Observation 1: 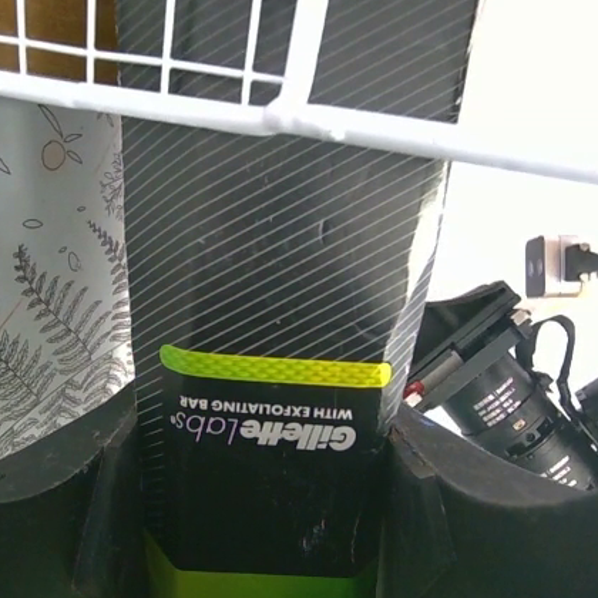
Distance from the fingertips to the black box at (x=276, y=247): 7.2 centimetres.
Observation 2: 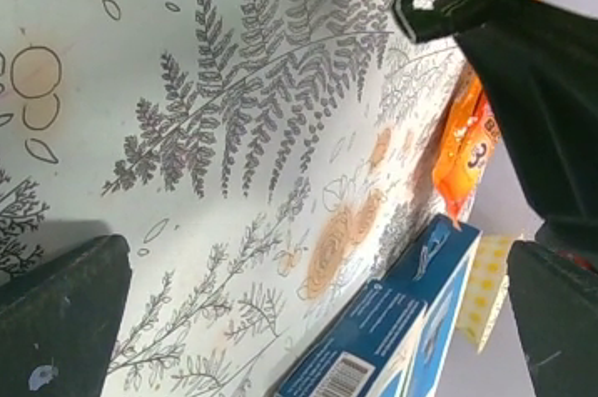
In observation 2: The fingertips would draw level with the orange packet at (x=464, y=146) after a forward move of 18.7 centimetres.
